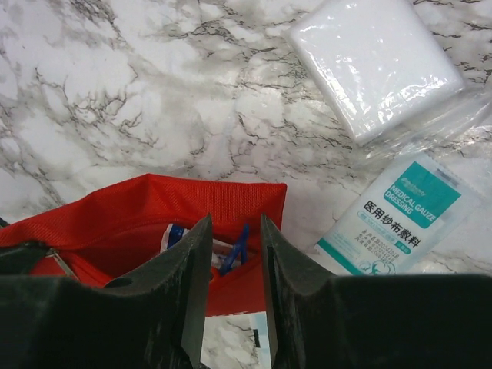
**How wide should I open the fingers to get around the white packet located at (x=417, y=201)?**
Looks like 5.8 cm.

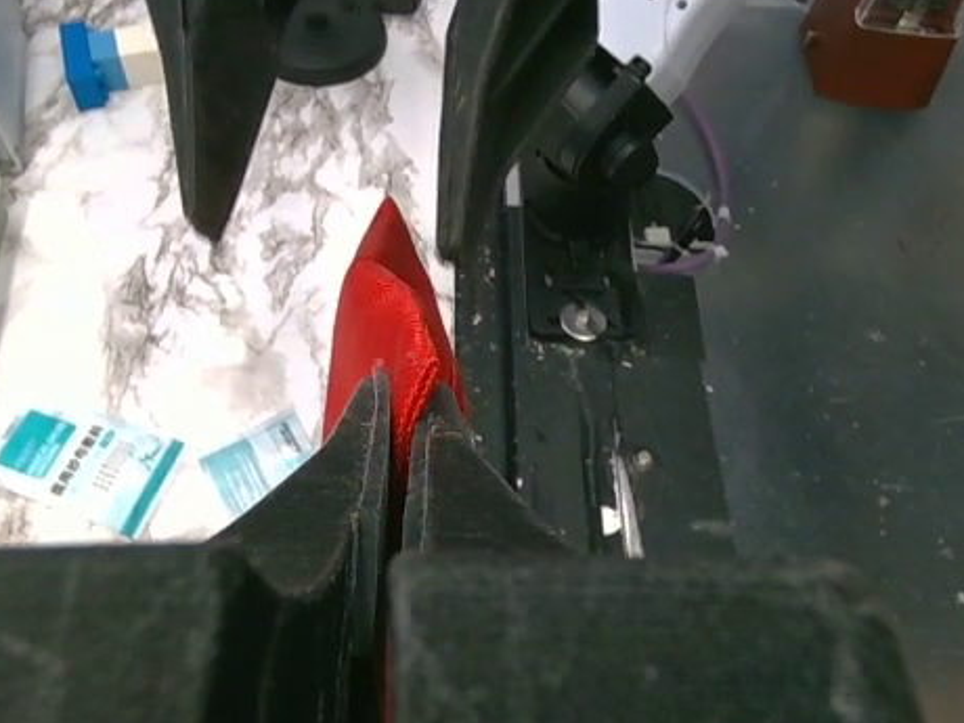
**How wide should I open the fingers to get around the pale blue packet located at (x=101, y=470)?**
Looks like 5.4 cm.

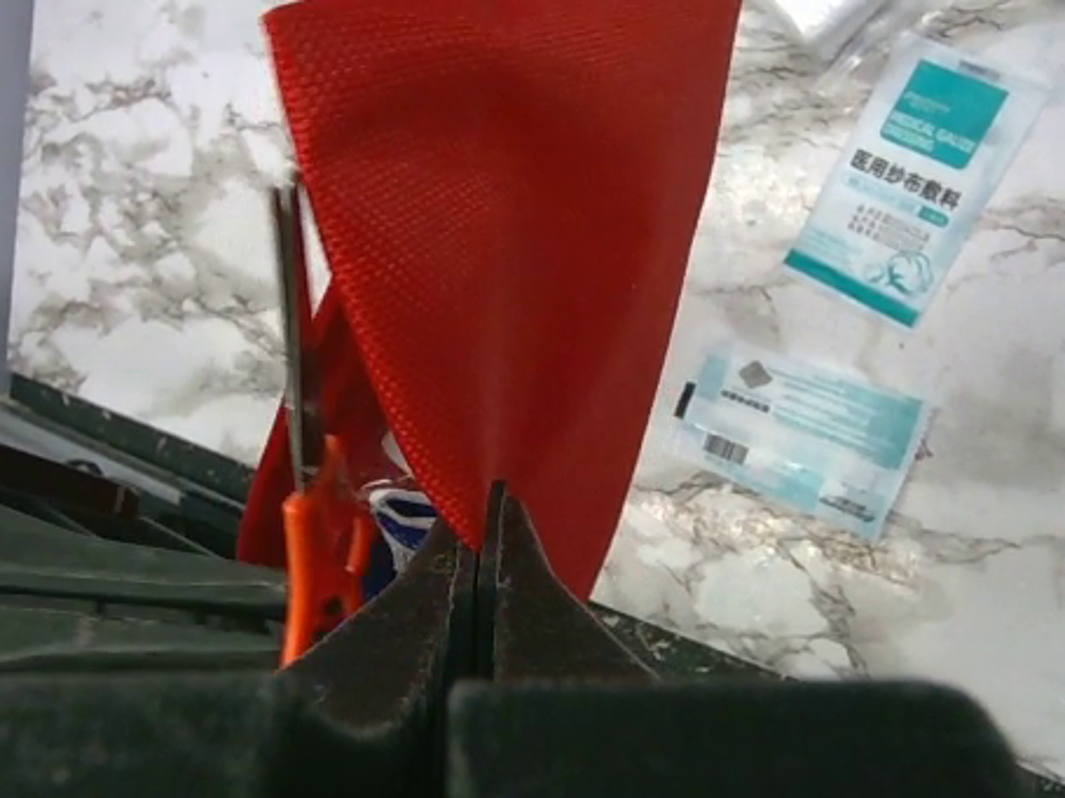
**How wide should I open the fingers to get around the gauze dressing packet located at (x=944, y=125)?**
Looks like 5.6 cm.

